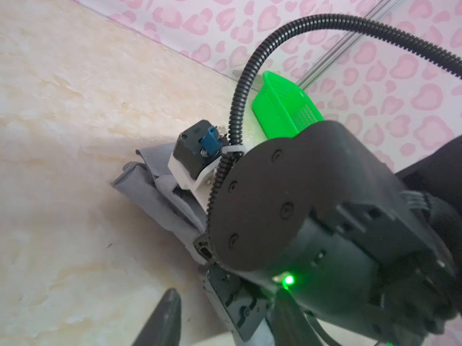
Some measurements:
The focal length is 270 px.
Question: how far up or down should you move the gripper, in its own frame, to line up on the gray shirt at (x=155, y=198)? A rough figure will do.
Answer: 10 cm down.

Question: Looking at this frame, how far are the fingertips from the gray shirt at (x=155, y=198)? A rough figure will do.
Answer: 23 cm.

